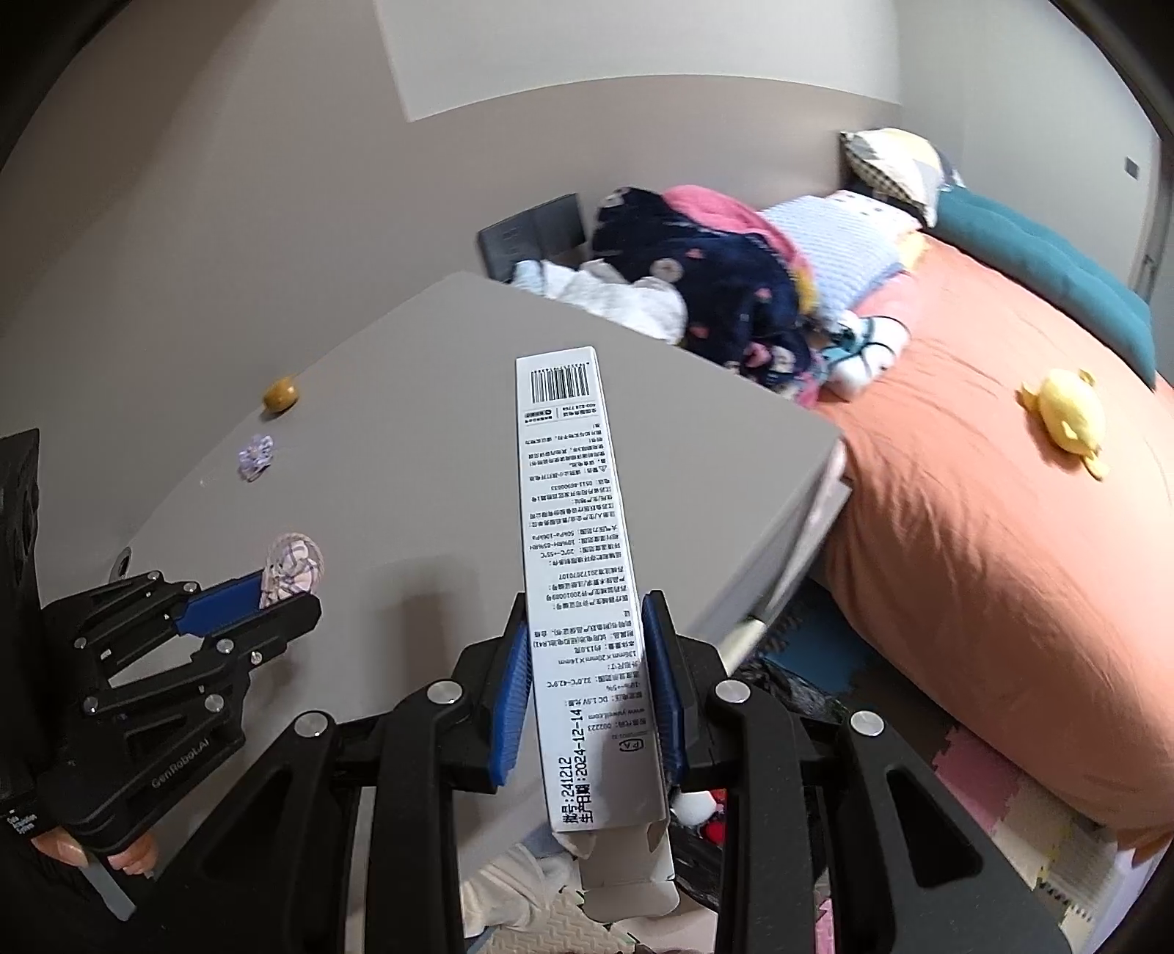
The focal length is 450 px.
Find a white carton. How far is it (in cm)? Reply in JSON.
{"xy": [593, 704], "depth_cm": 9.2}
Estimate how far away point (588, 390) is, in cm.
13.3
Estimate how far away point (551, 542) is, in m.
0.111
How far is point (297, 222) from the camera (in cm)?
33.7
